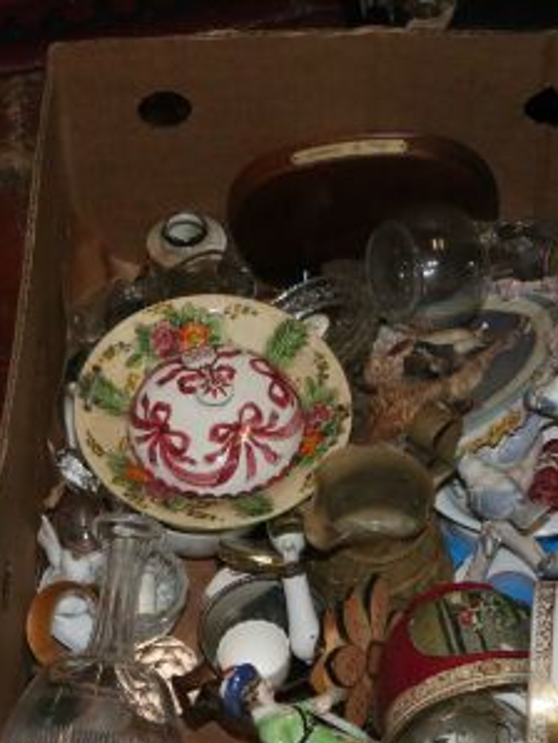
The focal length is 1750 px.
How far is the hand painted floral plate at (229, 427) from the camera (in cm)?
136.9
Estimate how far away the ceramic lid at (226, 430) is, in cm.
136.0
